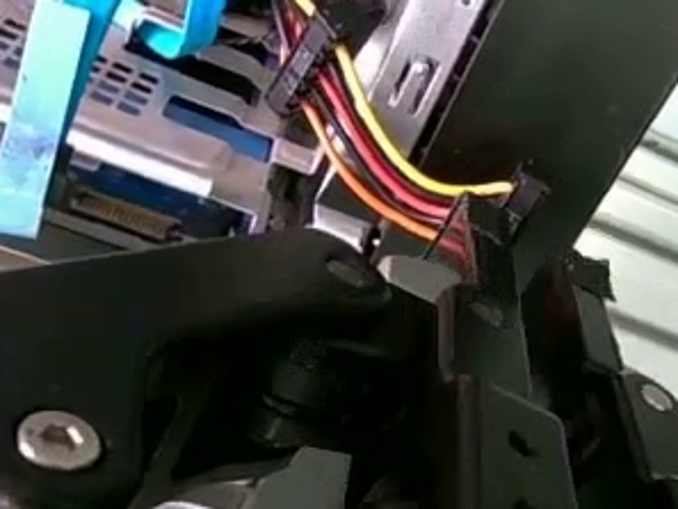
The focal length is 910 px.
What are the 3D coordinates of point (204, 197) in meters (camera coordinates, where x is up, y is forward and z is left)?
(0.012, 0.209, 0.030)

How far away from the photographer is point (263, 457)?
0.109 metres

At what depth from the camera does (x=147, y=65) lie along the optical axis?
0.246 metres

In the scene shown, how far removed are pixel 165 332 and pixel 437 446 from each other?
29 millimetres

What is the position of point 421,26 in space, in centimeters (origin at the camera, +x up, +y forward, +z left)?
(4.0, 16.2, -1.5)

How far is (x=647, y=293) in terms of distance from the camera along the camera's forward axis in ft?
1.296

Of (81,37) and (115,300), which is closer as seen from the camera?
(115,300)

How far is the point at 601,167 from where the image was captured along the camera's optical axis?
168 mm

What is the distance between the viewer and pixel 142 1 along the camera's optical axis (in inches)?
10.52

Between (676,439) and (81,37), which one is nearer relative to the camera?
(676,439)

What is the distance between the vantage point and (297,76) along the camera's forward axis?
0.165m

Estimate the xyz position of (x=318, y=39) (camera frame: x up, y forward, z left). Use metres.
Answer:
(0.036, 0.159, 0.003)

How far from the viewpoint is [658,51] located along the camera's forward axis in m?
0.156

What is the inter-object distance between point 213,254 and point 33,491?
44 mm

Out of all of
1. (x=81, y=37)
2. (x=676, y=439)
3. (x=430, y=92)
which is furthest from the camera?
(x=430, y=92)

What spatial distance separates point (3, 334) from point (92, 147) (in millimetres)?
130

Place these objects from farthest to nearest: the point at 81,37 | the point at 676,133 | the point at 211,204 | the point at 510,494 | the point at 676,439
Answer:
the point at 676,133 → the point at 211,204 → the point at 81,37 → the point at 676,439 → the point at 510,494

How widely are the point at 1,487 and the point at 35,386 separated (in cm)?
1.2

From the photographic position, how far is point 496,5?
0.155 m

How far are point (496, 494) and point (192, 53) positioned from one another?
18.2cm

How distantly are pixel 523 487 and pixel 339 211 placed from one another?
10.6cm

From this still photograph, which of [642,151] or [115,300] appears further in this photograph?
[642,151]

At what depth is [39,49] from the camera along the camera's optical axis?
0.145 meters
